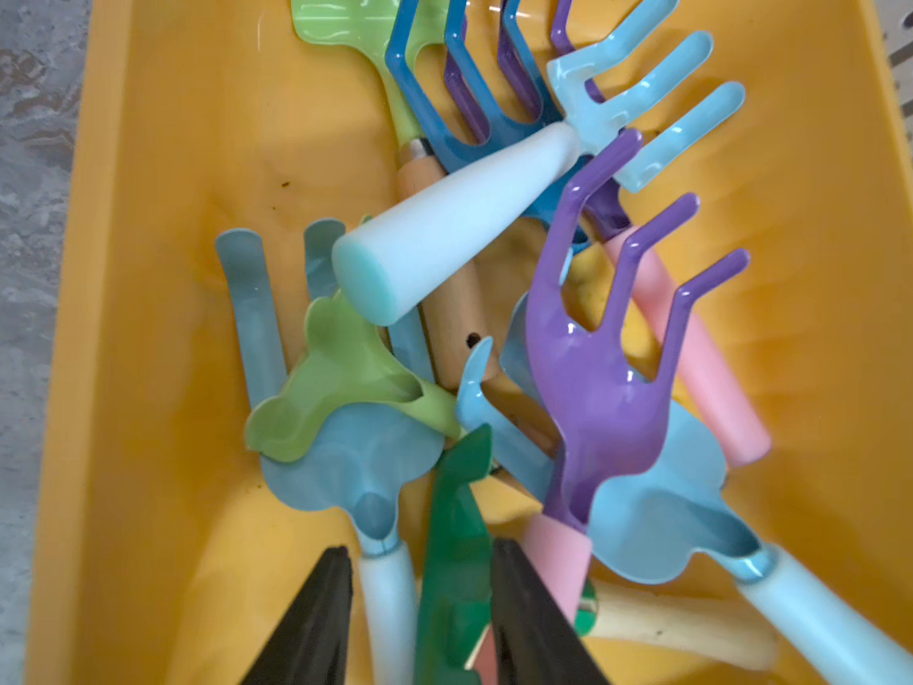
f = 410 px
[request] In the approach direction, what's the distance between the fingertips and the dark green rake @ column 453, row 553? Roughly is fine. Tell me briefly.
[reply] About 2 centimeters, forward only.
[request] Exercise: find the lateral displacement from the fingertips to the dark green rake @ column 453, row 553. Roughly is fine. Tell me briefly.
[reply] Should be 1 centimeter to the right.
